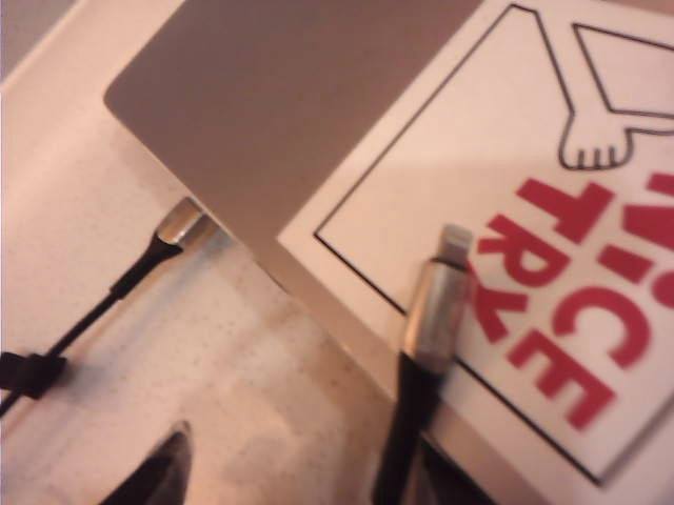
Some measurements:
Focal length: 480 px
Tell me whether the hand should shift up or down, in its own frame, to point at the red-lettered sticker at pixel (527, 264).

Up.

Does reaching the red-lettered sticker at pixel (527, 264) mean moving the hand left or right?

Right.

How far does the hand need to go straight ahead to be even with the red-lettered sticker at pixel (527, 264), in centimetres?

About 2.0 centimetres.

